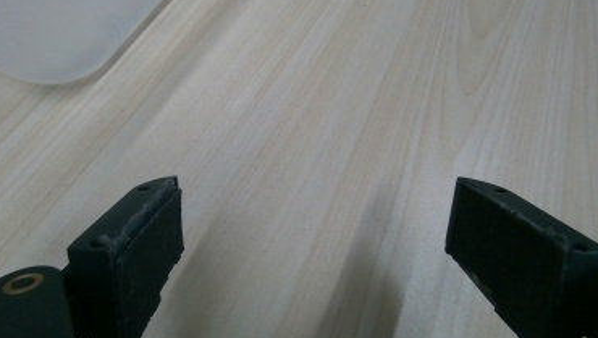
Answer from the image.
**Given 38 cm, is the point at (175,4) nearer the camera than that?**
yep

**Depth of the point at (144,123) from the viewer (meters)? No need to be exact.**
0.13 m

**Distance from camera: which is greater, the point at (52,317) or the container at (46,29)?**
the container at (46,29)

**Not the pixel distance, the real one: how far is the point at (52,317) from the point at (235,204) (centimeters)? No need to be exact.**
7 cm

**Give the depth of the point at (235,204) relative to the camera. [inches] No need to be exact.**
5 in

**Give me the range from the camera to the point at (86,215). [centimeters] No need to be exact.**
11 cm

